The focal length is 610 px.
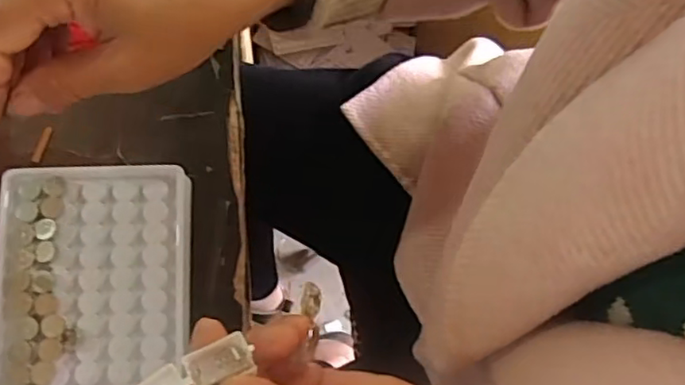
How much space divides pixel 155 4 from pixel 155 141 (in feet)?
0.401

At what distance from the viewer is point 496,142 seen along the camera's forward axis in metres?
0.278

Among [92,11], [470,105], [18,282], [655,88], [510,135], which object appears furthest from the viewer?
[470,105]

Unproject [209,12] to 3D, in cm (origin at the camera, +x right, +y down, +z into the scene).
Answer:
(-5.6, -7.5, 25.2)

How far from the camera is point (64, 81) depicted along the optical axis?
0.831 ft

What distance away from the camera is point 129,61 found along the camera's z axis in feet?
0.815

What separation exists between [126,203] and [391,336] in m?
0.312

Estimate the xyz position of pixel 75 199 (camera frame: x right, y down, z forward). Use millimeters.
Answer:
(-142, 4, 313)

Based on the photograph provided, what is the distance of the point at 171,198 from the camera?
0.319 meters

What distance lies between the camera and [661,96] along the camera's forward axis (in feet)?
0.662

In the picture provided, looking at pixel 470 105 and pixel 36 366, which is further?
pixel 470 105

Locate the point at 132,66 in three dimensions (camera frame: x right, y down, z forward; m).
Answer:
(-0.089, -0.053, 0.250)

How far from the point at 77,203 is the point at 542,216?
0.746 ft

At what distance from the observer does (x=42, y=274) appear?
29.5 cm

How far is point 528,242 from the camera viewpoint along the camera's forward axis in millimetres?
233

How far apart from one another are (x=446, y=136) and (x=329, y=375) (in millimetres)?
210

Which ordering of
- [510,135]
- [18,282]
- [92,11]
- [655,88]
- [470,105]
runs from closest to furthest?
[655,88]
[92,11]
[510,135]
[18,282]
[470,105]

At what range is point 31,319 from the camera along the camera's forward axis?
0.288 meters

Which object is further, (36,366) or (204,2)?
(36,366)

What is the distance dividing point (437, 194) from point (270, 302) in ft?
1.606

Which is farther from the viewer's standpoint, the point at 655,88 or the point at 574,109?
the point at 574,109

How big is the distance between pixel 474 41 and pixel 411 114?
0.378ft

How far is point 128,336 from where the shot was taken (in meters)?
0.299
